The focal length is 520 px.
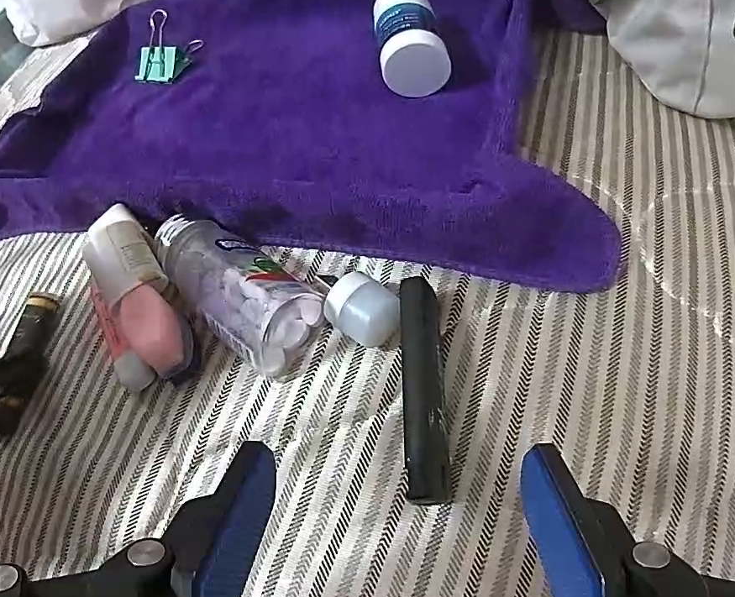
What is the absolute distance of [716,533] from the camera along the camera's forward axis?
0.443ft

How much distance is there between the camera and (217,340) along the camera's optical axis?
21.5 centimetres

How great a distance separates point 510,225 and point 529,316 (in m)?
0.038

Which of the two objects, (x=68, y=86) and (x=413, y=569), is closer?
(x=413, y=569)

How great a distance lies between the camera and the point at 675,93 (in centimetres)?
22.7

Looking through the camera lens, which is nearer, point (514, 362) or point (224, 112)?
point (514, 362)

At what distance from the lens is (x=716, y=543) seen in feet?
0.437

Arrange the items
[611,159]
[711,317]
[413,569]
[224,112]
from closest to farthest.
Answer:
1. [413,569]
2. [711,317]
3. [611,159]
4. [224,112]

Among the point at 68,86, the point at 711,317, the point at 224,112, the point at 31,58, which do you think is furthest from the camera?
the point at 31,58

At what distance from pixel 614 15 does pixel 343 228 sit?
204 mm

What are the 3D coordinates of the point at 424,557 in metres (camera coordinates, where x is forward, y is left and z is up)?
(0.155, -0.018, -0.085)

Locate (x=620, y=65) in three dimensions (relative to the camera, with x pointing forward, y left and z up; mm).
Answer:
(264, -151, 144)

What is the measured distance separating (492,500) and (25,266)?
0.290m

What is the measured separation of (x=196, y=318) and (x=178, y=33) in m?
0.271

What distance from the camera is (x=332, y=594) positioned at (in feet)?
0.502

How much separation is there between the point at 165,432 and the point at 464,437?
120 mm

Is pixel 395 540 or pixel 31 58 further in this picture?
pixel 31 58

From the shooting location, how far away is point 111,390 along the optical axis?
0.212 meters

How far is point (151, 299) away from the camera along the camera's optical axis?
0.191m

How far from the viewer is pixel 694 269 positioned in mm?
188

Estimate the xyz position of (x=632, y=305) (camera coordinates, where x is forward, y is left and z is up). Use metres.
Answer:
(0.186, -0.105, -0.002)

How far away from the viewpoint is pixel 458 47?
28.3 cm

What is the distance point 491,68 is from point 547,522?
0.829 feet
